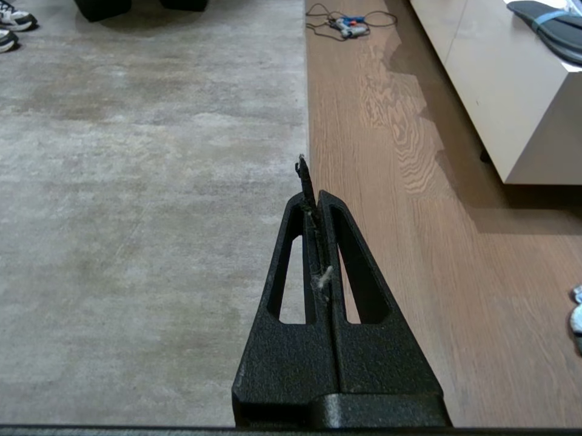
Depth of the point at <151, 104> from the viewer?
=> 136.2 cm.
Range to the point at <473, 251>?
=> 97.6 cm.
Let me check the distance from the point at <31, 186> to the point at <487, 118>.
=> 127.3 cm.
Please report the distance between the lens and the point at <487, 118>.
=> 107.7 cm.
